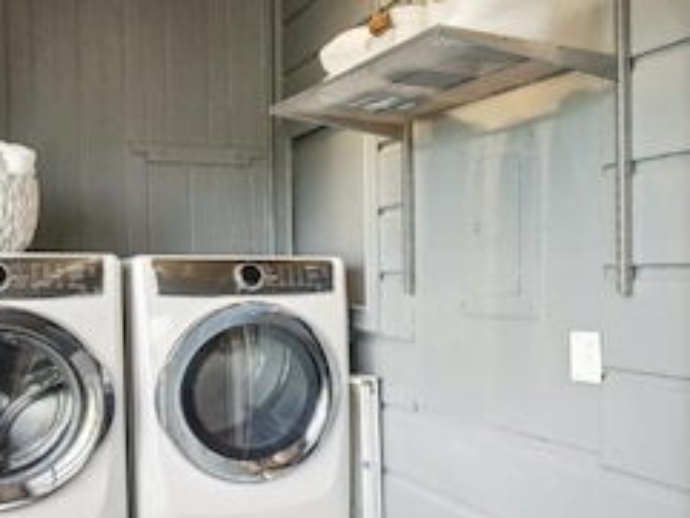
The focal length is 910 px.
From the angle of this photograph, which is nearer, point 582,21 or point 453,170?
point 582,21

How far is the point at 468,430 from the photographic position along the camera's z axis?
2456 mm

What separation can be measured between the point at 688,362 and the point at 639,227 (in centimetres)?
30

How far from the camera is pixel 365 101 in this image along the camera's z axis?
2517mm

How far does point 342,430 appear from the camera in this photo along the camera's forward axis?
9.88 feet

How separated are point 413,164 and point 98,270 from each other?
977mm

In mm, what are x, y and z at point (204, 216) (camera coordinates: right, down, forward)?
(-555, -173, 3894)

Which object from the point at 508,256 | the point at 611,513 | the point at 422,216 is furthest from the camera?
the point at 422,216

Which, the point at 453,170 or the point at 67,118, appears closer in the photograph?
the point at 453,170

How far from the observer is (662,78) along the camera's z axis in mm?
1687

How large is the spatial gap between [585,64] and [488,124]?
574 mm

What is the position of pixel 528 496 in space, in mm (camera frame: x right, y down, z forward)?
(451, 580, 2153)

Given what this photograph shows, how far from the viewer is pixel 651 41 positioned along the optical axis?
1.72 m

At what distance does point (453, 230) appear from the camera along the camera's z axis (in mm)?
2549

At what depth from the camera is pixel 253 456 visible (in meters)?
2.92

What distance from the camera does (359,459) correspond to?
305 centimetres

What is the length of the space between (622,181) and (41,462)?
1.86 meters

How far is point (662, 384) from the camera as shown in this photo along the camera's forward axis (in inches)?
65.8

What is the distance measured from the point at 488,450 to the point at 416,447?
0.46 metres

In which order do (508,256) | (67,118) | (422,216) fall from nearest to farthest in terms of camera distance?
(508,256) < (422,216) < (67,118)

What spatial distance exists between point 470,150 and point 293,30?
1601 mm

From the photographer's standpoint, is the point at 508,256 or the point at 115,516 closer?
the point at 508,256

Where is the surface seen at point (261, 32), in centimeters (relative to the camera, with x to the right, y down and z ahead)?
(-32, -95, 395)
